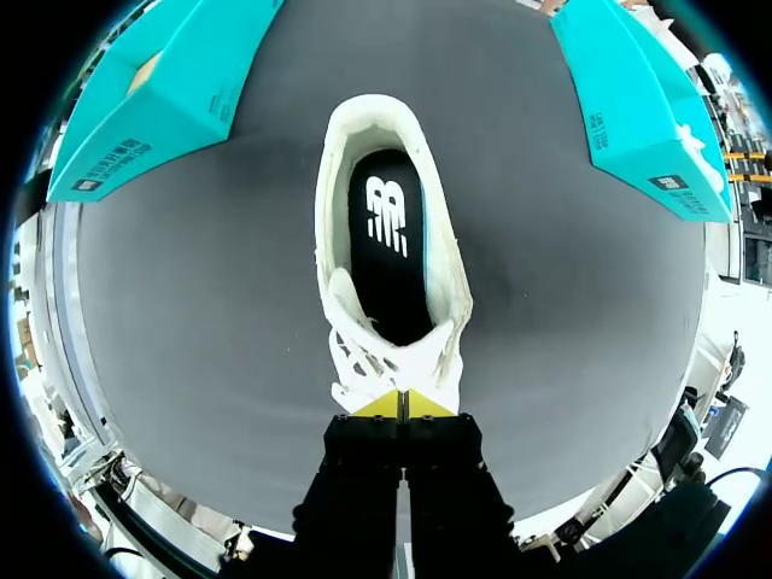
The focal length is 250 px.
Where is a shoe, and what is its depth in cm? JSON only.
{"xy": [395, 294], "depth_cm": 19.2}
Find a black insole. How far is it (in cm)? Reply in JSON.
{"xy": [384, 187], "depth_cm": 17.1}
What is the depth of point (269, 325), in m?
0.223
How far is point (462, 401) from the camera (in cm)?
25.7
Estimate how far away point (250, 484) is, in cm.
26.4
